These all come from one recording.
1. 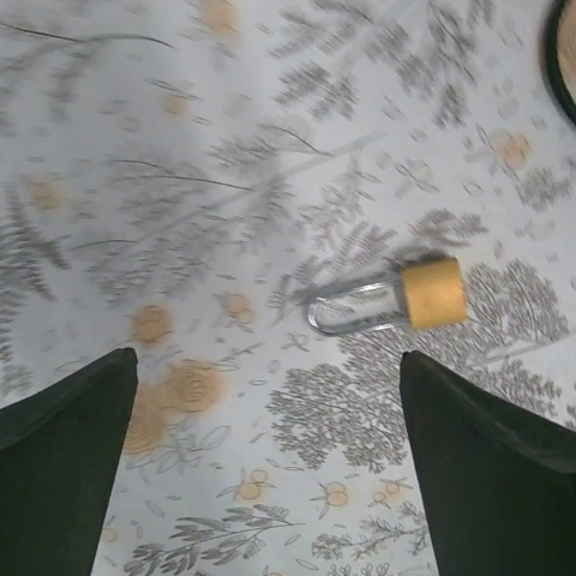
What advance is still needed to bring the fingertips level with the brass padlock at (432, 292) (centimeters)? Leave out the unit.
6.9

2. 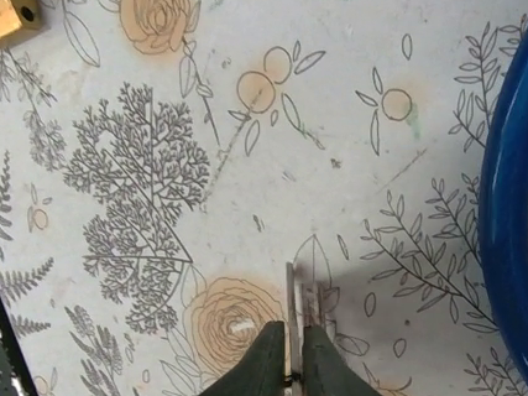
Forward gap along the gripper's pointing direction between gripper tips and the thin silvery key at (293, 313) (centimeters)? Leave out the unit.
1.4

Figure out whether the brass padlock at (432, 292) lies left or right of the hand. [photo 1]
right

